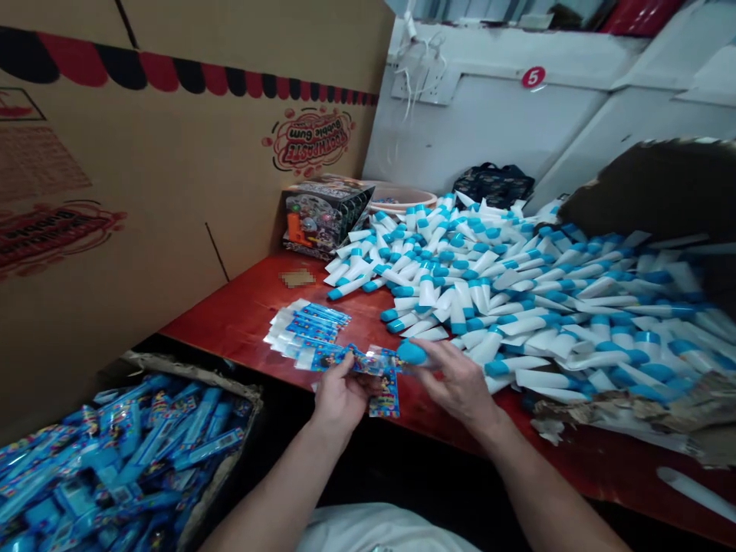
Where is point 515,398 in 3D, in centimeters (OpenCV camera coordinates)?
(24.0, 26.4, 39.8)

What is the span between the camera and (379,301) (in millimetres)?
535

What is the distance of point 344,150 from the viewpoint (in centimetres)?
70.9

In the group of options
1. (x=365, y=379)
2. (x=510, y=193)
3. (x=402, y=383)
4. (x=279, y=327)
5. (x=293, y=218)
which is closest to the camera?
(x=365, y=379)

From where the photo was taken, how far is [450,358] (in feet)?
0.939

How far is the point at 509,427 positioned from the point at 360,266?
43.8cm

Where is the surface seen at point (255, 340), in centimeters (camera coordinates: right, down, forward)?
(-19.6, 14.9, 41.3)

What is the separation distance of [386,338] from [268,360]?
21.0 cm

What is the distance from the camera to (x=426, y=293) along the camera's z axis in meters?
0.493

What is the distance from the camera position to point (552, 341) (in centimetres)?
43.1

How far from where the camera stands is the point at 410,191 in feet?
2.999

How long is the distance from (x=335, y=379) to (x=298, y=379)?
93 mm

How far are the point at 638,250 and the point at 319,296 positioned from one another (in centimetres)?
75.3

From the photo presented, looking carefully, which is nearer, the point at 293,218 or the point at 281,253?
the point at 293,218

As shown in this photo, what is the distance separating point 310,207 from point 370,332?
14.76 inches

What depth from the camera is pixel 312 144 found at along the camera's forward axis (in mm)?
549

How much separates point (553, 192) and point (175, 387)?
1.167 metres

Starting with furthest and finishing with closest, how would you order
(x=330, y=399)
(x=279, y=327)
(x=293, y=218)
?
(x=293, y=218), (x=279, y=327), (x=330, y=399)

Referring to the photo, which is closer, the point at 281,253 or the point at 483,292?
the point at 483,292

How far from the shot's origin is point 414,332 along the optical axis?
0.464 meters

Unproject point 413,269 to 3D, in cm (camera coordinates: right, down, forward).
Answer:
(11.2, -2.2, 60.2)

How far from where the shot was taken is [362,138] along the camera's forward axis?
80.1cm

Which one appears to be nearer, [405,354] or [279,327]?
[405,354]
